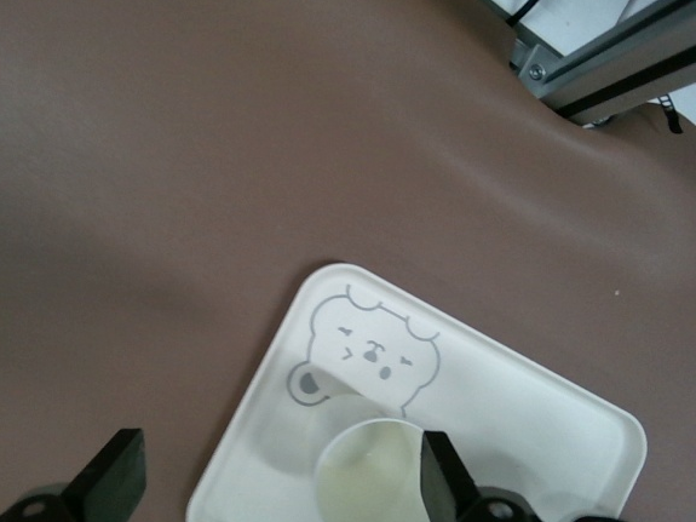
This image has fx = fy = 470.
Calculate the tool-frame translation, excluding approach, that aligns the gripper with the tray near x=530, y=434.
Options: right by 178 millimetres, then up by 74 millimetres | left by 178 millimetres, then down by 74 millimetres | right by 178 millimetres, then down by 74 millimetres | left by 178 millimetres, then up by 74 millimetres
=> right by 178 millimetres, then down by 74 millimetres
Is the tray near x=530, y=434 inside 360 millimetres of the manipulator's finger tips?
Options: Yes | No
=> Yes
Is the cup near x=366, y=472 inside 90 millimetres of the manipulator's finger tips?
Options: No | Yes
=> No
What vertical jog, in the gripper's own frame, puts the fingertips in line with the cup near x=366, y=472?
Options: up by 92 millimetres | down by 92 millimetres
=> down by 92 millimetres
